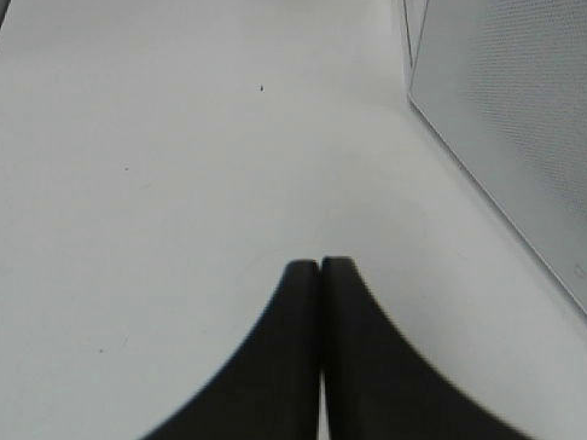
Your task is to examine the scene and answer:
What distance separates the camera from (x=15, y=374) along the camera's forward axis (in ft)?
1.262

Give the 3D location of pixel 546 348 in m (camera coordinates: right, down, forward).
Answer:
(0.158, 0.080, 0.373)

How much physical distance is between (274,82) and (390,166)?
4.83 inches

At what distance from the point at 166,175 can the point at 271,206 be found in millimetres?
84

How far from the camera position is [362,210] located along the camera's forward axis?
1.400 feet

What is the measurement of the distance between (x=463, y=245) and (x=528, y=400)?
0.106 m

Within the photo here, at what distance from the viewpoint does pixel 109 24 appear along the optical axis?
1.734 feet

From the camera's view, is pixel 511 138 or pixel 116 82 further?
pixel 116 82

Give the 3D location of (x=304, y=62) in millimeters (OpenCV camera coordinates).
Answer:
(10, -133, 497)

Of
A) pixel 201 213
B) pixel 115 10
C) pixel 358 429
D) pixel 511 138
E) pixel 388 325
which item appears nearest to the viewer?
pixel 358 429

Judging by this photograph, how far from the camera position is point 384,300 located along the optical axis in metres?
0.394

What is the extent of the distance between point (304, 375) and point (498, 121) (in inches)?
12.52

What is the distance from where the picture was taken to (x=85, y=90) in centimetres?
49.3

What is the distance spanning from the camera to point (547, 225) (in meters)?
0.367

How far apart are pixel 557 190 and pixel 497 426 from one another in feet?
1.007

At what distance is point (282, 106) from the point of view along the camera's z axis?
1.561 ft

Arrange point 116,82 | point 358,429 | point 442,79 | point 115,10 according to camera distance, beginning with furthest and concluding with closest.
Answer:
point 115,10, point 116,82, point 442,79, point 358,429

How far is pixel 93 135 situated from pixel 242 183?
126 mm

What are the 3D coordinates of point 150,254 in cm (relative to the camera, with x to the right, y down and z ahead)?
(-9.8, 2.3, 41.9)

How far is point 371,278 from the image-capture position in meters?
0.402

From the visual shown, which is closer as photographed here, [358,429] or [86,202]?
[358,429]

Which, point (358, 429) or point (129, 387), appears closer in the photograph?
point (358, 429)

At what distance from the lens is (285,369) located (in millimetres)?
81
